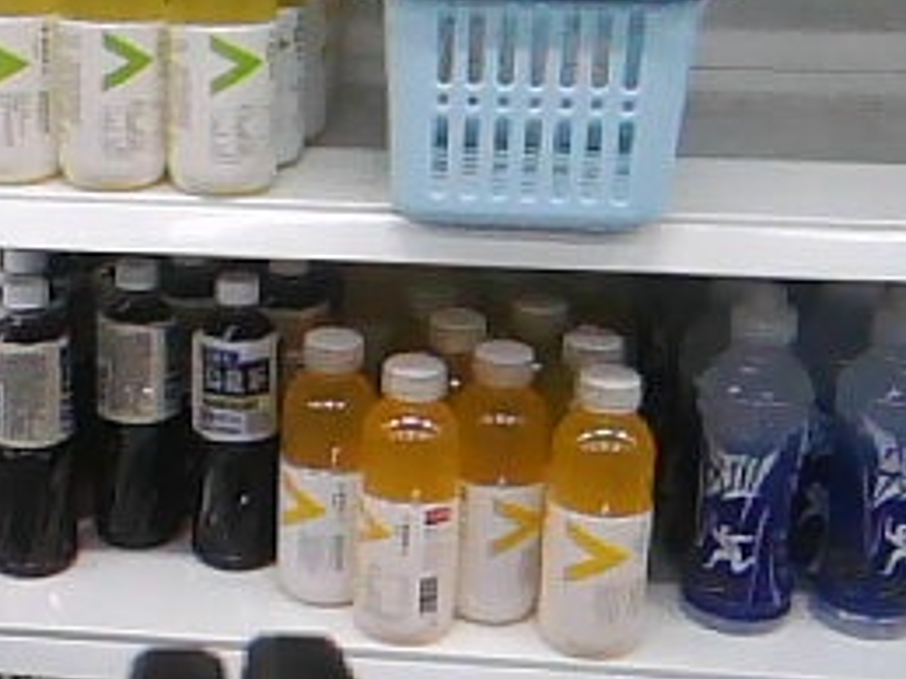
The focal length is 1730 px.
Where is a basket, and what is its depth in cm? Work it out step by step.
Location: (543, 15)
Opposite edges: (386, 28), (697, 28)
Size in the image = 697 - 386 = 311 px
True size ≈ 16.2 cm
Distance from the camera = focal length × true size / size in the image = 1730 × 16.2 / 311 = 90.1 cm
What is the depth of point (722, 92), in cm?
127.1
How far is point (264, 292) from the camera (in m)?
1.21
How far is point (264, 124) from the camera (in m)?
1.01
